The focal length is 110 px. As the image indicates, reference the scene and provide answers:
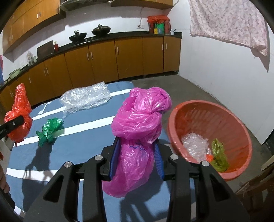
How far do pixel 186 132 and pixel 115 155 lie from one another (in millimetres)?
350

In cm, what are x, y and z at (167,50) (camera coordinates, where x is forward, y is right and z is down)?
(154.8, 52.6, -105.6)

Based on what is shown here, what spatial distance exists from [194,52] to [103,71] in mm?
1483

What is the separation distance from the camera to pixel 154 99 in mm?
100

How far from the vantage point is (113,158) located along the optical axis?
0.251 feet

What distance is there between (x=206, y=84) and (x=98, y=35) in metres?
1.87

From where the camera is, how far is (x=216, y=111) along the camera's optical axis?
1.011ft

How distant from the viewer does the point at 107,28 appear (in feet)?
4.01

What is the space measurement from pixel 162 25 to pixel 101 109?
212.1cm

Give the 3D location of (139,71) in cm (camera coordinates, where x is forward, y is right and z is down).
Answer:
(166.1, 3.1, -67.1)

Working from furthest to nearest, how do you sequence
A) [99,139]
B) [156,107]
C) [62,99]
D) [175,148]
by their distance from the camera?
[62,99] > [99,139] > [175,148] > [156,107]

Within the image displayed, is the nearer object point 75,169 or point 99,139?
point 75,169

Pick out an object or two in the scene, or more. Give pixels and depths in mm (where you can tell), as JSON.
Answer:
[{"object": "pink bag", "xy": [138, 131], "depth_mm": 88}, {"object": "red basket", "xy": [240, 126]}, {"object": "blue table", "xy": [82, 148], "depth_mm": 204}, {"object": "green bag", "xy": [49, 130], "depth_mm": 206}]

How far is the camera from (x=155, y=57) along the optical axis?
62.32 inches

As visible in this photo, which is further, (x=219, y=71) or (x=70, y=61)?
(x=70, y=61)

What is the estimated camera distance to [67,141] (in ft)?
0.71

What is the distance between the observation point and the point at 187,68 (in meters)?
1.61

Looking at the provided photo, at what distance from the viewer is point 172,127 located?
236 mm
